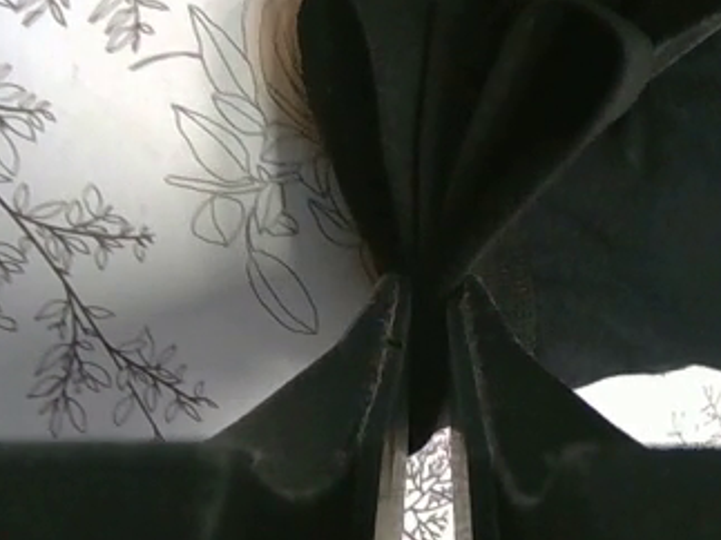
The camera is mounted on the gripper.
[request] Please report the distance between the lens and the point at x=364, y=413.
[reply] 91 mm.
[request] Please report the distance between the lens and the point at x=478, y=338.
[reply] 114 mm.
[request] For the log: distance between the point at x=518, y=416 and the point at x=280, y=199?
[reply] 87 mm.
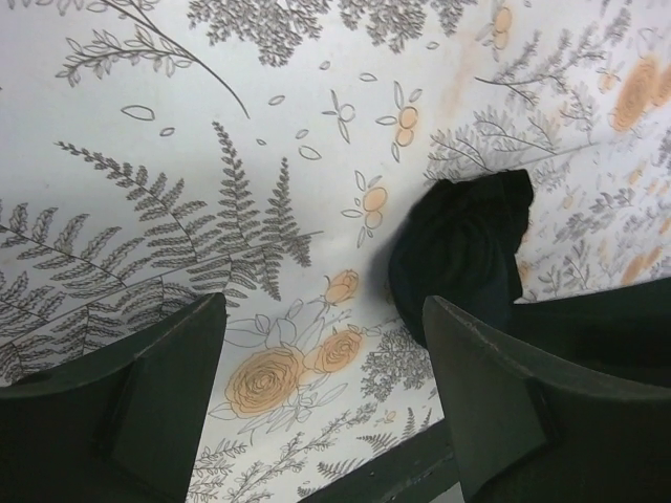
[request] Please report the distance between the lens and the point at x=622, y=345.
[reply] 176 mm.
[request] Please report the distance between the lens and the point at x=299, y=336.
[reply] 193 mm.
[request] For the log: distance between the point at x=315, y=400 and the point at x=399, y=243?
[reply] 97 mm.
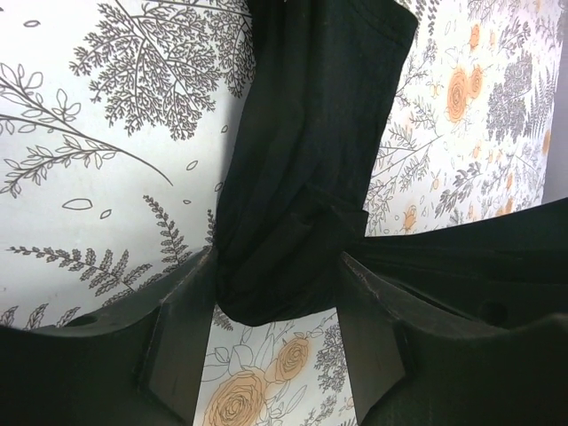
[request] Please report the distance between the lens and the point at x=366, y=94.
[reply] 185 mm.
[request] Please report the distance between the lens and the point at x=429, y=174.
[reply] 283 mm.
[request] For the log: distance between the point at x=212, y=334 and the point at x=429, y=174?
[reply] 215 mm.
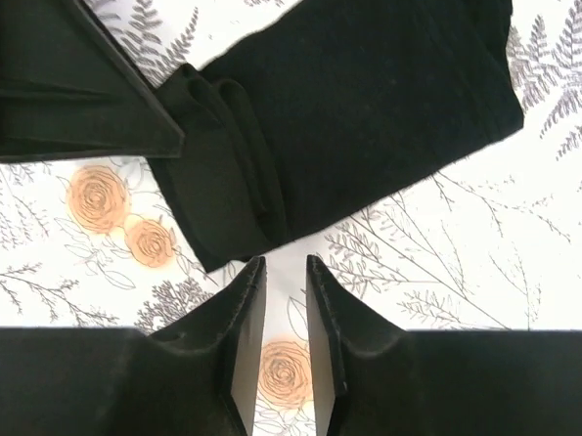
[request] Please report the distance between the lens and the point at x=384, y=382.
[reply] 42 mm.
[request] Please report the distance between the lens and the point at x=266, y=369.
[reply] 215 mm.
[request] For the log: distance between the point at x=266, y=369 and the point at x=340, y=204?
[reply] 101 mm.
